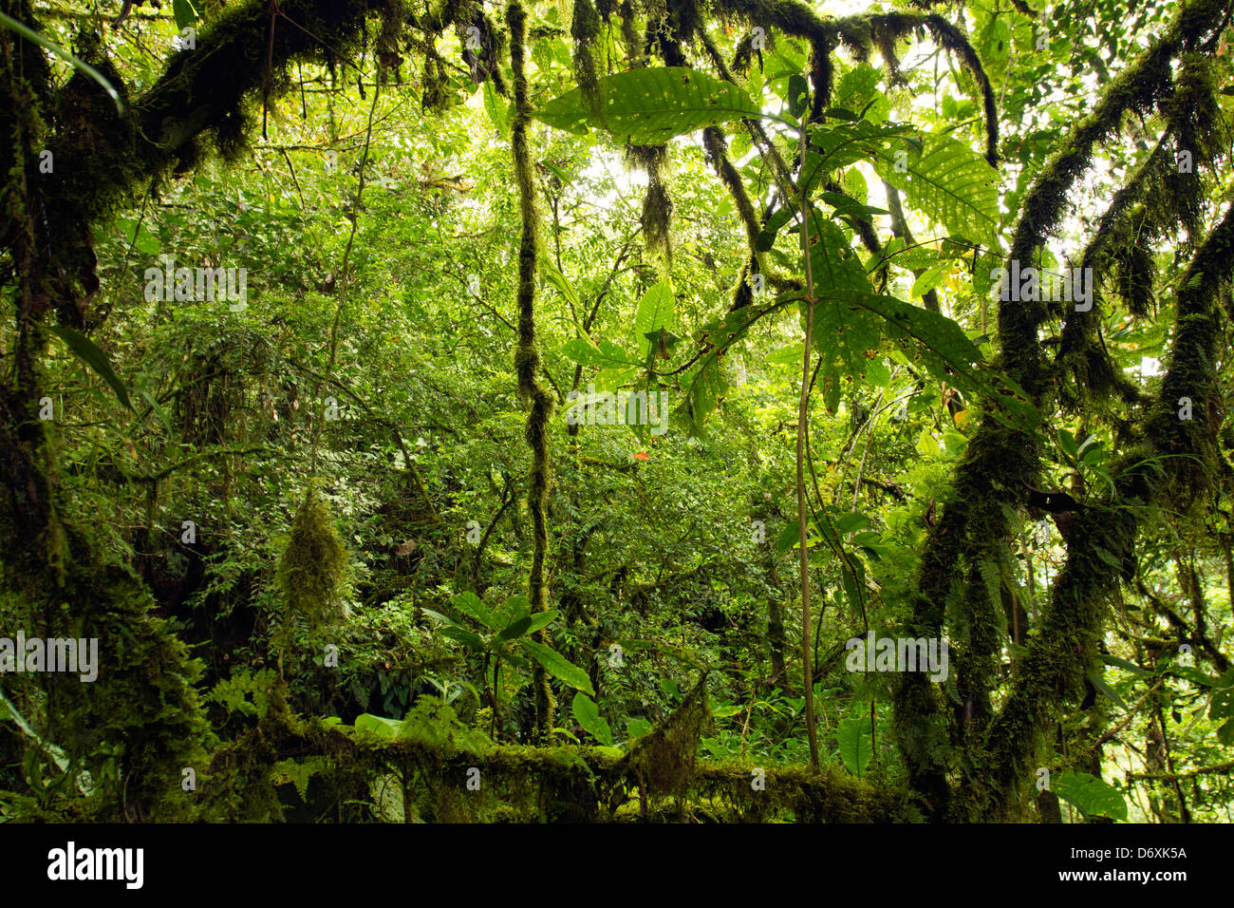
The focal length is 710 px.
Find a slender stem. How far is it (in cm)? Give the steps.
Location: (802, 473)
Edge pixels: (802, 127), (813, 765)
Apparent size = sqrt((813 - 802)**2 + (765 - 127)**2) = 638 px
True size ~ 115.5 cm
Depth = focal length * true size / apparent size = 710 * 115.5 / 638 = 128.5 cm
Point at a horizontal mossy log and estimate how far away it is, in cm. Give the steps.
Location: (568, 784)
Edge pixels: (252, 779), (908, 808)
Apparent size = sqrt((908 - 252)**2 + (808 - 779)**2) = 657 px
True size ~ 128.2 cm
Depth = focal length * true size / apparent size = 710 * 128.2 / 657 = 138.5 cm
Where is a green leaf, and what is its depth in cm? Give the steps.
Location: (649, 104)
Edge pixels: (535, 114), (753, 102)
Apparent size = sqrt((753 - 535)**2 + (114 - 102)**2) = 218 px
True size ~ 43.8 cm
Depth = focal length * true size / apparent size = 710 * 43.8 / 218 = 142.7 cm
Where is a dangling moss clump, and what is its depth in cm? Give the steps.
Location: (313, 567)
Edge pixels: (312, 488), (315, 630)
Apparent size = sqrt((315 - 312)**2 + (630 - 488)**2) = 142 px
True size ~ 34.3 cm
Depth = focal length * true size / apparent size = 710 * 34.3 / 142 = 171.5 cm
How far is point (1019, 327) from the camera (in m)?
1.779
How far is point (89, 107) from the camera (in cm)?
155.8
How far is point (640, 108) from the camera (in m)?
1.431
